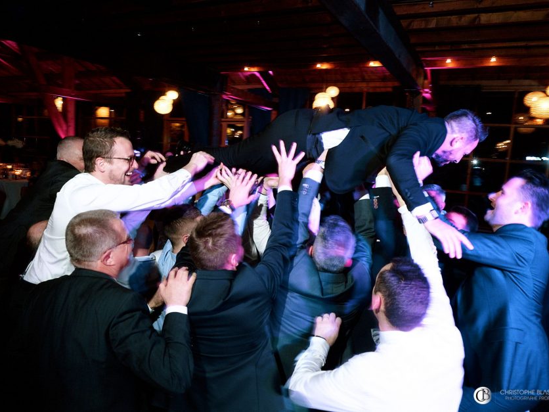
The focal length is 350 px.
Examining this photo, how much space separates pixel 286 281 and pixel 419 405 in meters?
0.85

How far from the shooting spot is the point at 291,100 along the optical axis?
866 centimetres

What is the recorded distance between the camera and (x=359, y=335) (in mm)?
2557

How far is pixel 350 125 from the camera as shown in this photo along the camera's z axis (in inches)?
80.0

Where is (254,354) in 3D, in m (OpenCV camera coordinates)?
(-0.09, 0.66, 1.57)

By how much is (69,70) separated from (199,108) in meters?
3.27

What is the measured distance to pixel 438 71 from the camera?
7382mm

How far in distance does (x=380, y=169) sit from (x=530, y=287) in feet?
3.25

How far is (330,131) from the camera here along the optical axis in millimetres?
2047

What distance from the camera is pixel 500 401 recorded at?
1589 millimetres

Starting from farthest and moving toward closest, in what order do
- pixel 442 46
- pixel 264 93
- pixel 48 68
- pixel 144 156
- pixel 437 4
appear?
pixel 48 68
pixel 264 93
pixel 442 46
pixel 437 4
pixel 144 156

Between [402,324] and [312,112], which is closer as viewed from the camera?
[402,324]

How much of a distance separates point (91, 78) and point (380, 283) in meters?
13.2

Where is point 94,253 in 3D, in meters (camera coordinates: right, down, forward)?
(-0.71, 0.19, 1.38)

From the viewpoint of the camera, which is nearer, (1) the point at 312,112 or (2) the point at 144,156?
(1) the point at 312,112

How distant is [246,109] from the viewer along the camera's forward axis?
392 inches

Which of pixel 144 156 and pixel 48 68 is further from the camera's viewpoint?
pixel 48 68

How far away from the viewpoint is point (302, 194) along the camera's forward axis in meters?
2.06

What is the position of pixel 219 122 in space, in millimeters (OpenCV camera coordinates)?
(-957, -1458, 6172)

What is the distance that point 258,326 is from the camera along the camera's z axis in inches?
59.7

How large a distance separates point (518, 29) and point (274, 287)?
4415 millimetres

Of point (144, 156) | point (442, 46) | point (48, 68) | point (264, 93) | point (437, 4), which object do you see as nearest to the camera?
point (144, 156)

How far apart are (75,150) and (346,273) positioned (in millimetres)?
2298
